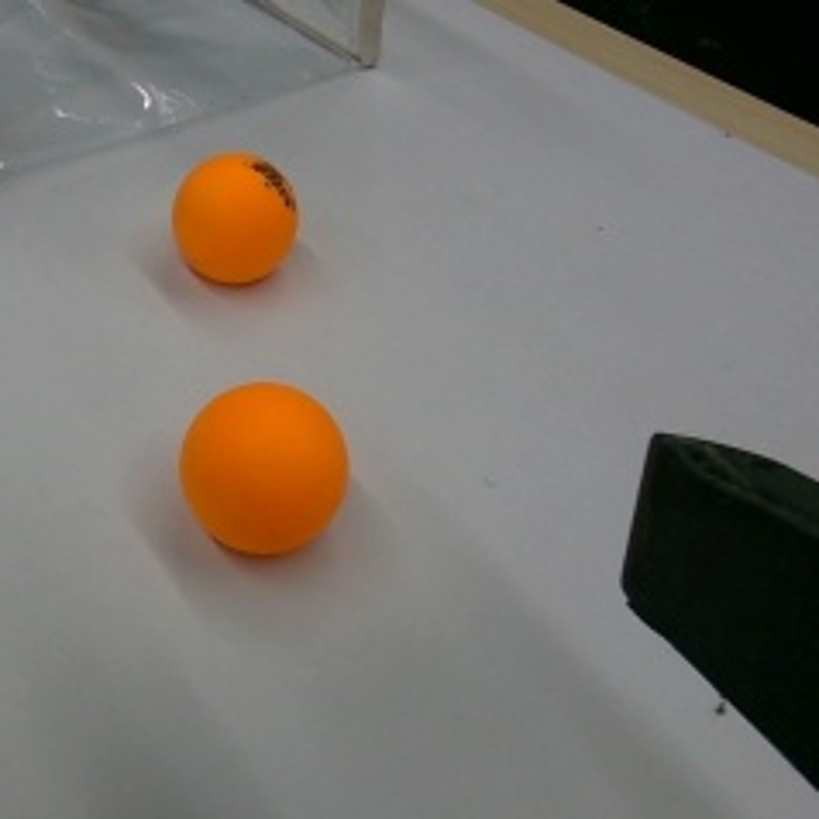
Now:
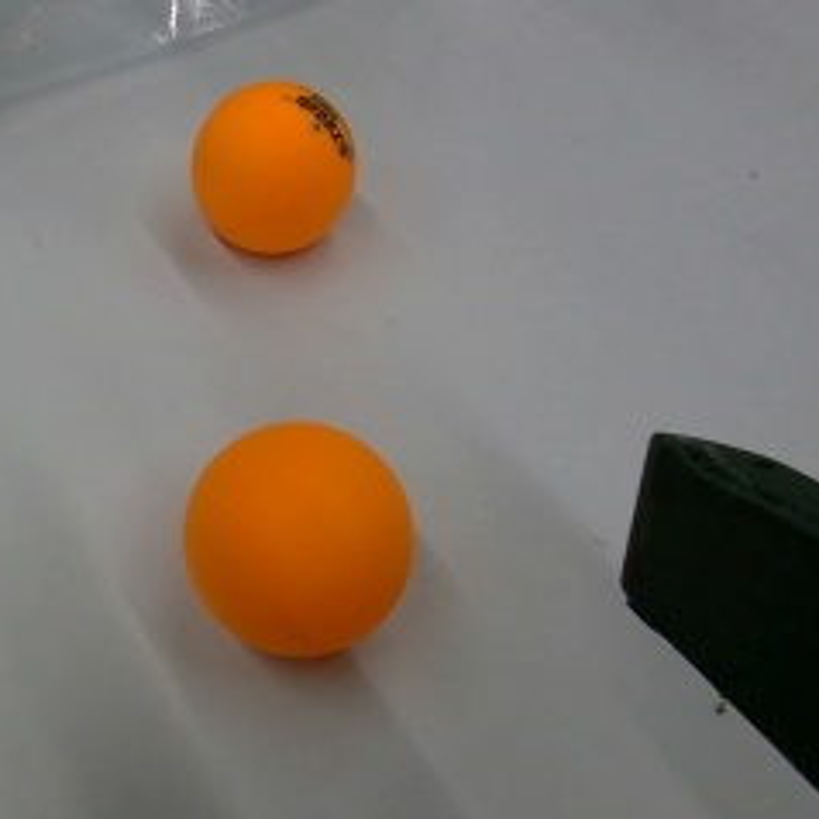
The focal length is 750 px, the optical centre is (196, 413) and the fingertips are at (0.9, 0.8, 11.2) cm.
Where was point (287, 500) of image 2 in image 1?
[257, 430]
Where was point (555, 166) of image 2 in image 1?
[451, 220]
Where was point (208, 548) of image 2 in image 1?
[198, 470]
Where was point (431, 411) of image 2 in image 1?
[364, 396]
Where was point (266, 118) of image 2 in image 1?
[229, 179]
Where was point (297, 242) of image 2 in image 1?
[255, 273]
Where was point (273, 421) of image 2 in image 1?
[244, 383]
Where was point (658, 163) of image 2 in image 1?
[530, 218]
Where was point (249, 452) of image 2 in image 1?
[226, 402]
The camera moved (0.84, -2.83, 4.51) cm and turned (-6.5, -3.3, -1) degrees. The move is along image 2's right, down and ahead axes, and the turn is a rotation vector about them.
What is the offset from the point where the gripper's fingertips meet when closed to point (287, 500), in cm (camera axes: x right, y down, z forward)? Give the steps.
Match in image 1: (257, 430)
Lens distortion: small
Corrected for the turn = (257, 430) rotated by (6.5, 3.3, 1) degrees = (302, 346)
Disparity in y = 346 - 500 = -154 px
Pixels from centre = 346 - 413 = -67 px
Depth = (focal length * move down - pixels from centre * move ahead) / disparity = (750 * (-2.83) - (-67) * 4.51) / (-154) = (-2122.5 - (-302.17)) / (-154) = -1820.33 / (-154) = 11.8 cm
Right of the camera = (x - centre x) * depth / focal length = (287 - 196) * 11.8 / 750 = 1.4 cm
Down from the camera = (y - centre y) * depth / focal length = (500 - 413) * 11.8 / 750 = 1.4 cm
From the fingertips = (right, down, depth) - fingertips = (1.4, 1.4, 11.8) - (0.9, 0.8, 11.2) = (0.5, 0.6, 0.6) cm
Is that point where the fingertips would close? yes
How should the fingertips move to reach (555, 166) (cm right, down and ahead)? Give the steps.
Match in image 1: (451, 220)
Lens distortion: small
Corrected for the turn = (451, 220) rotated by (6.5, 3.3, 1) degrees = (515, 126)
Disparity in x = 515 - 555 = -40 px
Pixels from centre = 515 - 196 = 319 px
Depth = (focal length * move right - pixels from centre * move ahead) / disparity = (750 * 0.84 - 319 * 4.51) / (-40) = (630 - 1438.69) / (-40) = -808.69 / (-40) = 20.2 cm
Right of the camera = (x - centre x) * depth / focal length = (555 - 196) * 20.2 / 750 = 9.7 cm
Down from the camera = (y - centre y) * depth / focal length = (166 - 413) * 20.2 / 750 = -6.7 cm
From the fingertips = (right, down, depth) - fingertips = (9.7, -6.7, 20.2) - (0.9, 0.8, 11.2) = (8.8, -7.5, 9.0) cm
Is that point where the fingertips would close? no
